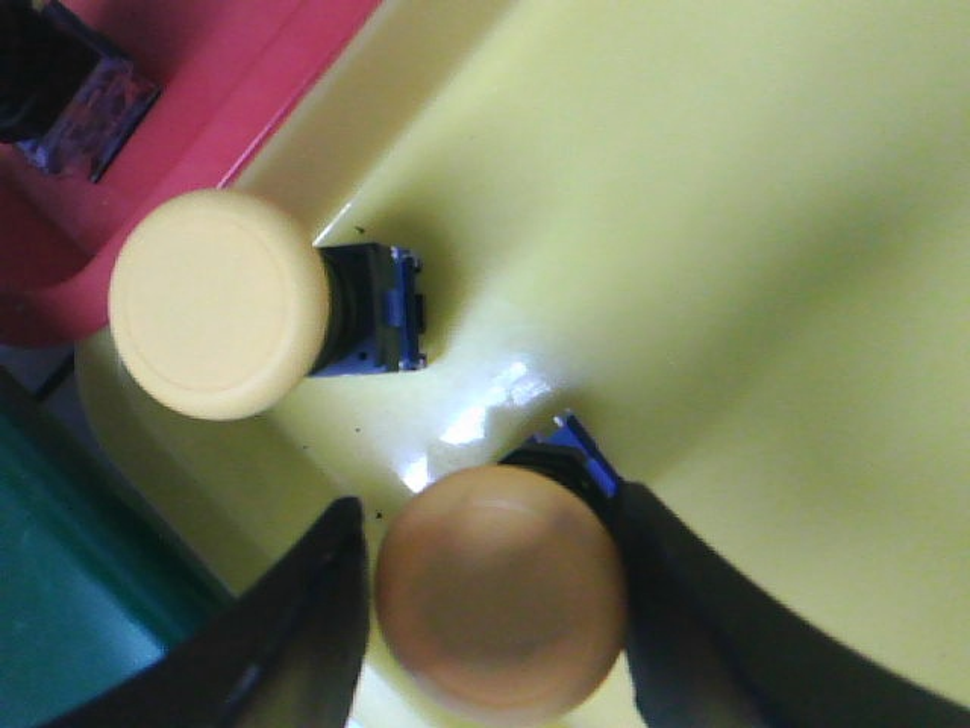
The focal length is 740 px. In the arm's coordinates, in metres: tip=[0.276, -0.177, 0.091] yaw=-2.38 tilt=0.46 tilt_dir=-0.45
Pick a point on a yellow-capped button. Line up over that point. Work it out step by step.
Yellow-capped button: at (500, 593)
Going straight down, the gripper lands at: (499, 551)
Error right in the picture ~ 0.003 m
Error up in the picture ~ -0.003 m
Picture right, in the arm's axes = (cos(yaw), sin(yaw)) = (cos(-2.38), sin(-2.38)) = (-0.724, -0.690)
Picture up, in the arm's axes = (-sin(yaw), cos(yaw)) = (0.690, -0.724)
Move = error right * picture right + error up * picture up = 0.003 * (-0.724, -0.690) + (-0.003) * (0.690, -0.724) = (-0.004, 0.000) m
Target = tip + move = (0.276, -0.177) + (-0.004, 0.000) = (0.272, -0.177) m
Length of the move = sqrt((-0.004)**2 + 0.000**2) = 0.004 m
Lined up before the move (within 0.02 m)? 0.004 < 0.02, so yes
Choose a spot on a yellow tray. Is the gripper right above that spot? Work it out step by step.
Yellow tray: at (728, 228)
Going straight down, the gripper lands at: (499, 551)
Error right in the picture ~ 0.047 m
Error up in the picture ~ 0.065 m
Picture right, in the arm's axes = (cos(yaw), sin(yaw)) = (cos(-2.38), sin(-2.38)) = (-0.724, -0.690)
Picture up, in the arm's axes = (-sin(yaw), cos(yaw)) = (0.690, -0.724)
Move = error right * picture right + error up * picture up = 0.047 * (-0.724, -0.690) + 0.065 * (0.690, -0.724) = (0.011, -0.079) m
Target = tip + move = (0.276, -0.177) + (0.011, -0.079) = (0.287, -0.256) m
Length of the move = sqrt(0.011**2 + (-0.079)**2) = 0.080 m
Lined up (within 0.02 m)? 0.080 >= 0.02, so no
